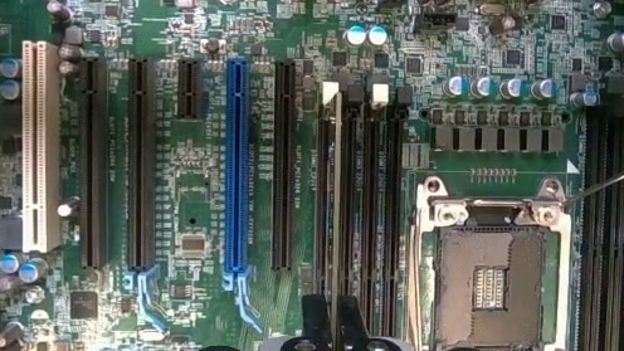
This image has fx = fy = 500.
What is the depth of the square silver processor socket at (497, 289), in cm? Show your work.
True size ≈ 4.8 cm
Opposite edges: (438, 288), (539, 290)
Size in pixels = √((539 − 438)² + (290 − 288)²) = 101 px
Distance from the camera = focal length × true size / size in pixels = 500 × 4.8 / 101 = 23.8 cm
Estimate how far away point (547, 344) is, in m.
0.228
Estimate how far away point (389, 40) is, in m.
0.220
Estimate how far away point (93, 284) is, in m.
0.217
